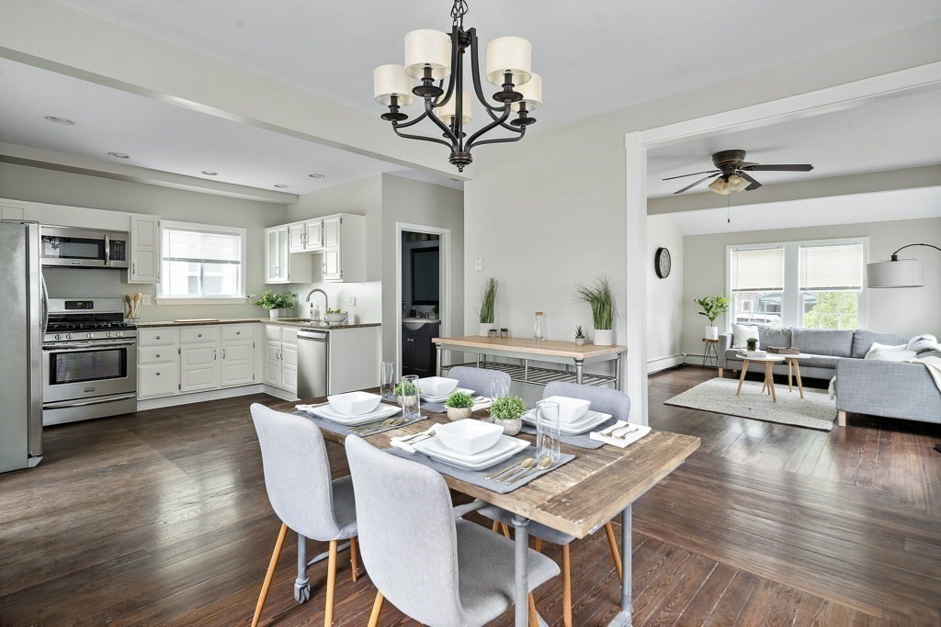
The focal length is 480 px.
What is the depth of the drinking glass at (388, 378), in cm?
204.9
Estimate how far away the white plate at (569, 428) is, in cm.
181.7
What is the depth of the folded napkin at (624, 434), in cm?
166.2
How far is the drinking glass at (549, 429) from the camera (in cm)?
145.3
